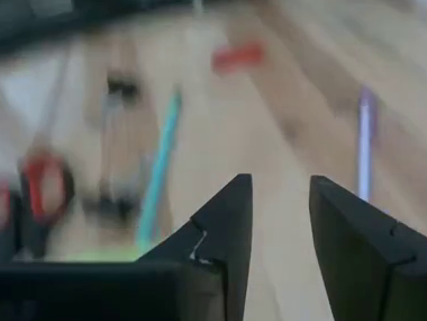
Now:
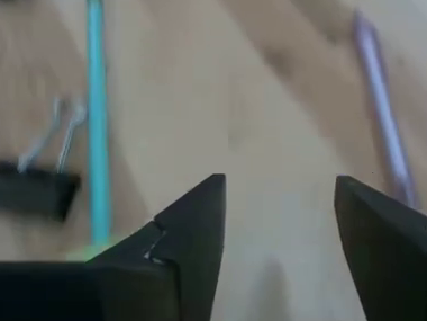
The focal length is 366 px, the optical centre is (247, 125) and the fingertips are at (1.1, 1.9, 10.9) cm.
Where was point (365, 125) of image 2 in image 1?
[350, 174]
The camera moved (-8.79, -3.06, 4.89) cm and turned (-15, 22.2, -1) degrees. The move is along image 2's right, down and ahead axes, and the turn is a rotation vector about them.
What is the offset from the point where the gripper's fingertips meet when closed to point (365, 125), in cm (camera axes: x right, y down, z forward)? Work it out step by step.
Match in image 1: (350, 174)
Lens distortion: small
Without the rotation = (350, 174) rotated by (15, -22.2, 1) degrees = (205, 77)
Disparity in x = 205 - 365 = -160 px
Pixels from centre = 205 - 247 = -42 px
Depth = (focal length × move right - pixels from centre × move ahead) / disparity = (366 × (-8.79) - (-42) × 4.89) / (-160) = (-3217.14 - (-205.38)) / (-160) = -3011.76 / (-160) = 18.8 cm
Right of the camera = (x - centre x) × depth / focal length = (365 - 247) × 18.8 / 366 = 6.1 cm
Down from the camera = (y - centre y) × depth / focal length = (125 - 125) × 18.8 / 366 = 0.0 cm
Offset = (right, down, depth) - fingertips = (6.1, 0.0, 18.8) - (1.1, 1.9, 10.9) = (5.0, -1.9, 7.9) cm
Between the fingers? no
